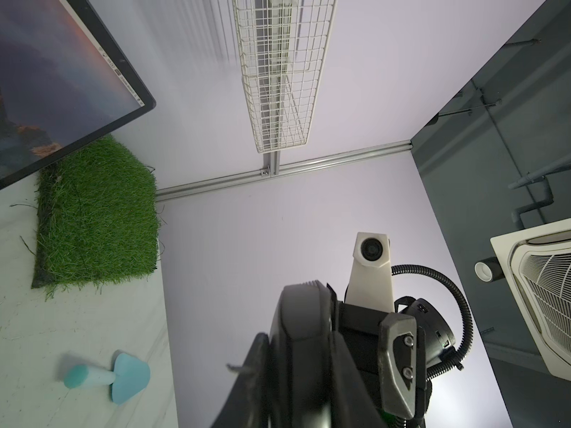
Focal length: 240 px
Say the depth of the black mouse at (x=304, y=333). Roughly is fine.
Answer:
Seen from the camera, the black mouse at (x=304, y=333) lies at a depth of 9 cm.
How far away does the spot at pixel (x=344, y=344) sit from the point where this was shot? Roughly is fine.
Answer:
The spot at pixel (x=344, y=344) has a depth from the camera of 9 cm.
Distance of the spot at pixel (x=312, y=54) from the lens? Roughly is fine.
Answer:
Relative to the camera, the spot at pixel (x=312, y=54) sits at a depth of 45 cm.
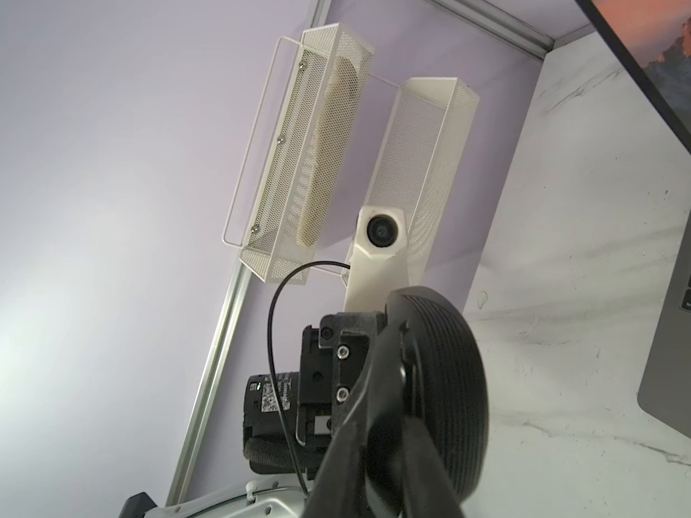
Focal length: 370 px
Say the depth of the black mouse at (x=453, y=364). Roughly is fine.
Answer:
Seen from the camera, the black mouse at (x=453, y=364) lies at a depth of 11 cm.
How far away does the spot at pixel (x=89, y=417) sit from the point where this was shot? Roughly is fine.
Answer:
The spot at pixel (x=89, y=417) has a depth from the camera of 68 cm.
Distance of the spot at pixel (x=45, y=416) from the lens? Roughly is fine.
Answer:
Relative to the camera, the spot at pixel (x=45, y=416) sits at a depth of 67 cm.
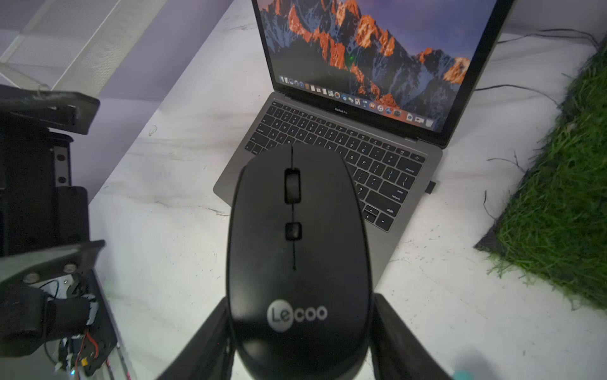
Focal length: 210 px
Say the depth of the wireless mouse receiver at (x=430, y=187). Roughly is fine.
Answer:
Seen from the camera, the wireless mouse receiver at (x=430, y=187) lies at a depth of 26 cm.
How far away does the spot at pixel (x=76, y=86) sit from the point where this was shot? Roughly is fine.
Answer:
The spot at pixel (x=76, y=86) has a depth from the camera of 38 cm.
Distance of the black mouse at (x=295, y=246) from the lens? Roughly is fine.
Answer:
Relative to the camera, the black mouse at (x=295, y=246) sits at a depth of 8 cm.
